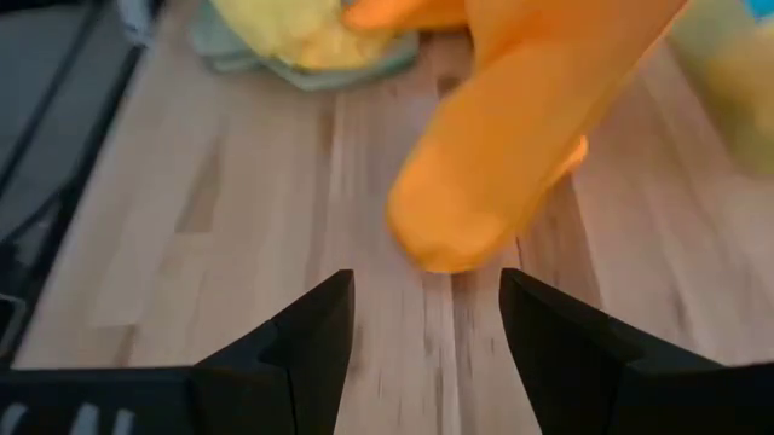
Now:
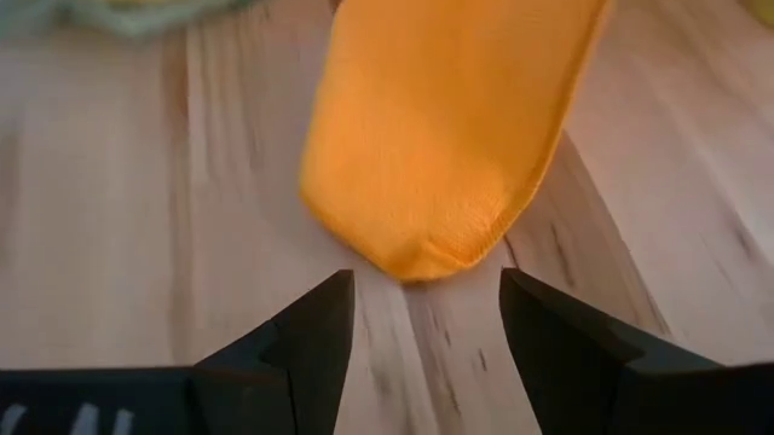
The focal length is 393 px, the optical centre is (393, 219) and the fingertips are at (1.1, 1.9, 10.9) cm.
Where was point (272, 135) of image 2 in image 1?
[384, 175]
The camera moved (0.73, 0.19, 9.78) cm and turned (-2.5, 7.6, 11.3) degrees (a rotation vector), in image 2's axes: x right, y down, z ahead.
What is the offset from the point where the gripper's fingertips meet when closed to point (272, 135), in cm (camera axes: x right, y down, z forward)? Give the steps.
Match in image 1: (384, 175)
Lens distortion: small
With the camera's turn undone = (384, 175) rotated by (2.5, -7.6, -11.3) degrees = (321, 165)
Disparity in x = 321 − 272 = 49 px
Pixels from centre = 321 − 393 = -72 px
Depth = (focal length × move right − pixels from centre × move ahead) ÷ disparity = (393 × 0.73 − (-72) × 9.78) ÷ 49 = (286.89 − (-704.16)) ÷ 49 = 991.05 ÷ 49 = 20.2 cm
Right of the camera = (x − centre x) × depth ÷ focal length = (272 − 393) × 20.2 ÷ 393 = -6.2 cm
Down from the camera = (y − centre y) × depth ÷ focal length = (135 − 219) × 20.2 ÷ 393 = -4.3 cm
From the fingertips = (right, down, depth) − fingertips = (-6.2, -4.3, 20.2) − (1.1, 1.9, 10.9) = (-7.3, -6.2, 9.3) cm
Would closing now pinch that exact spot? no
